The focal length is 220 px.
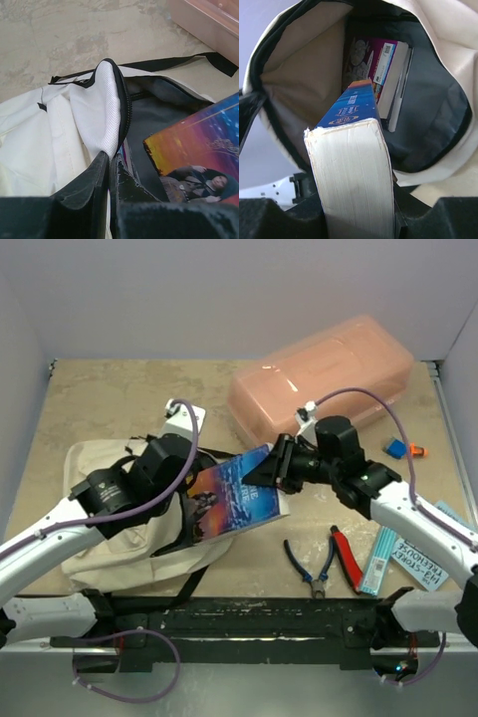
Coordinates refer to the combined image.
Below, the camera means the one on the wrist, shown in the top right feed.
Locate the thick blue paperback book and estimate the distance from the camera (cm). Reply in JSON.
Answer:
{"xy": [349, 149], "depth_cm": 7.0}

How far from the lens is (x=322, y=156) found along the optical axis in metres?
0.07

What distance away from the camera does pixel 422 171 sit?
1.062ft

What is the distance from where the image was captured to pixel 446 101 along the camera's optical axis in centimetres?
29.9

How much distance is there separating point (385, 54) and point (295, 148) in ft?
0.70

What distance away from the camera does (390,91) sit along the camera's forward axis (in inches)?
14.56

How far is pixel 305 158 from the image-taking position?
26.0cm

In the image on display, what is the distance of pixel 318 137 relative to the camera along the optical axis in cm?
7.0

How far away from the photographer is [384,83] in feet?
1.18

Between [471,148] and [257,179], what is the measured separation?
2.334ft

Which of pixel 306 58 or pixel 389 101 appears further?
pixel 389 101

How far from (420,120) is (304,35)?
0.21m

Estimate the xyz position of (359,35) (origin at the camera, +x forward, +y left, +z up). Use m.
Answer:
(0.411, -0.003, 0.160)

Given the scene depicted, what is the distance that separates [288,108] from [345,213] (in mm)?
215

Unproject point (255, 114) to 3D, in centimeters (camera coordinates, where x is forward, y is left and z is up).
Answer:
(23.5, 11.0, 0.6)

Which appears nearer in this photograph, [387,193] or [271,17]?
[387,193]

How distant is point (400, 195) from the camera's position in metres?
0.09

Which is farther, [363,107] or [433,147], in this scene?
[433,147]
